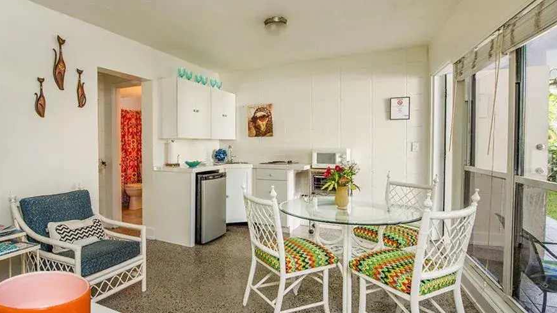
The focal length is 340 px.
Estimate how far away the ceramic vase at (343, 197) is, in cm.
260.7
